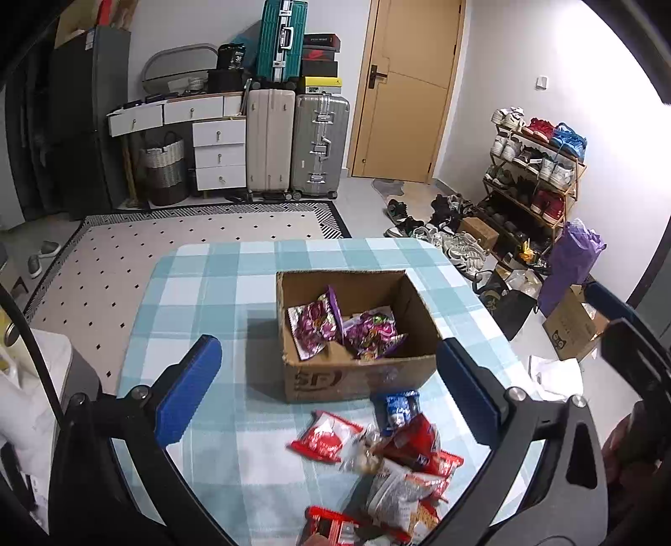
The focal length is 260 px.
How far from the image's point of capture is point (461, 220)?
189.5 cm

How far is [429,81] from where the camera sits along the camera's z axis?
86.48 inches

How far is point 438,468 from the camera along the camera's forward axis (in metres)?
0.233

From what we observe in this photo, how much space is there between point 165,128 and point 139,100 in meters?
0.405

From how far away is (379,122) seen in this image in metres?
2.452

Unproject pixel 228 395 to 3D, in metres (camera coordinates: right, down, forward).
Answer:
(-0.160, 0.209, 0.354)

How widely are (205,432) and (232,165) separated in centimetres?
194.0

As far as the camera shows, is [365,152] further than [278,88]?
Yes

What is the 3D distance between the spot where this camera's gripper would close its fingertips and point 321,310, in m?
0.307

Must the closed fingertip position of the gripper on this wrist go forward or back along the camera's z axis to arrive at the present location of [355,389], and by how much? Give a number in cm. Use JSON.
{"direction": "forward", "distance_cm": 21.5}

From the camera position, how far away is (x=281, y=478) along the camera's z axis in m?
0.262

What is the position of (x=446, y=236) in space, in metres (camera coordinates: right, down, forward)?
(0.903, -0.210, 1.817)

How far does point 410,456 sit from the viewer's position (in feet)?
0.824

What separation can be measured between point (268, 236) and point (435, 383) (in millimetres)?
1461

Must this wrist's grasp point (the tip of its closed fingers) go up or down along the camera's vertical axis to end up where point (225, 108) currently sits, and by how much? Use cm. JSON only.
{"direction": "up", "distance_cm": 116.2}

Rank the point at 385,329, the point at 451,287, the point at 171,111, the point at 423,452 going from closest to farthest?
the point at 423,452, the point at 385,329, the point at 451,287, the point at 171,111

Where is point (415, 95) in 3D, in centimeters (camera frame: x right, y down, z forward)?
(96.2, -185.8, 229.7)

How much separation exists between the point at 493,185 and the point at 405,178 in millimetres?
1360

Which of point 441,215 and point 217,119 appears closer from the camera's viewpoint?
point 217,119

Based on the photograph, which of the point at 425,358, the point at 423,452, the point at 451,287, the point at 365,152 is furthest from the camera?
the point at 365,152

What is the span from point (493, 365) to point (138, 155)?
2.512 metres

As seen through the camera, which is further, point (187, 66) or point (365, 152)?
point (365, 152)

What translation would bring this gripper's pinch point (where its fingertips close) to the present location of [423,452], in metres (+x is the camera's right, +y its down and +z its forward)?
(0.120, 0.201, 0.114)

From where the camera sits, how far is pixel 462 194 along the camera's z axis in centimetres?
268.3

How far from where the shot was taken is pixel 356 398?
373 mm

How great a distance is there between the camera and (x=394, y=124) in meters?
2.497

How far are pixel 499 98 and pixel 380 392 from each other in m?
2.904
